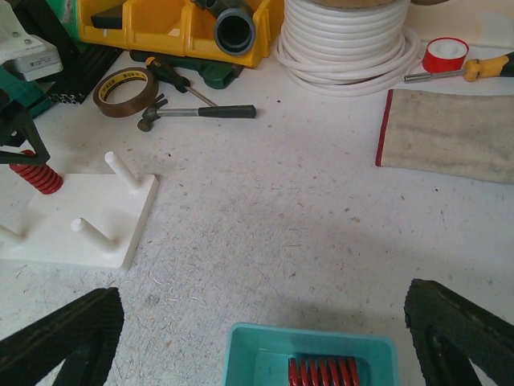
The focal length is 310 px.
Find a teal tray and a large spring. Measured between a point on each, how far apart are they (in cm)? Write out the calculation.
Teal tray: at (259, 350), depth ≈ 26.0 cm
Large spring: at (42, 177), depth ≈ 37.0 cm
Offset across the image ≈ 29.9 cm
Depth offset = 37.0 - 26.0 = 11.0 cm
Total distance = sqrt(offset across the image^2 + depth offset^2) = sqrt(29.9^2 + 11.0^2) = 31.9 cm
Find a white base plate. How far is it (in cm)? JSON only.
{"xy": [100, 199], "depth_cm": 37.9}
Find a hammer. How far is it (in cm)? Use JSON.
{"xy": [154, 112], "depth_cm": 44.4}
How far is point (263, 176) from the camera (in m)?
0.369
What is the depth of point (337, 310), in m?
0.274
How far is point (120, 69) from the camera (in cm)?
54.5
